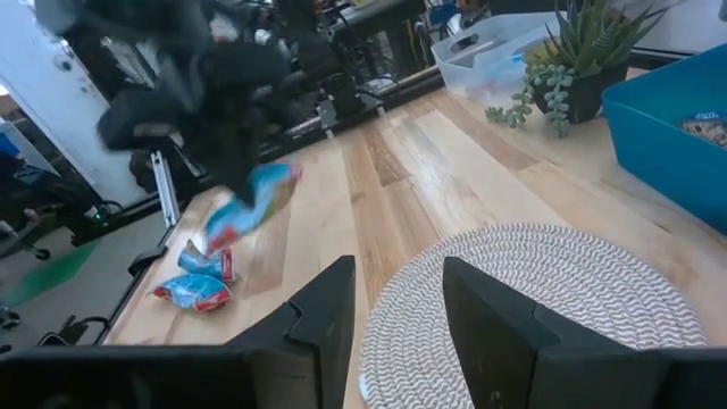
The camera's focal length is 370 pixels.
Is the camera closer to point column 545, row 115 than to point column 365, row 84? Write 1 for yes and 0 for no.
1

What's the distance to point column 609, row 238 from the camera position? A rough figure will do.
10 in.

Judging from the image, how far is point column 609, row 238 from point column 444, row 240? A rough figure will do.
5 in.

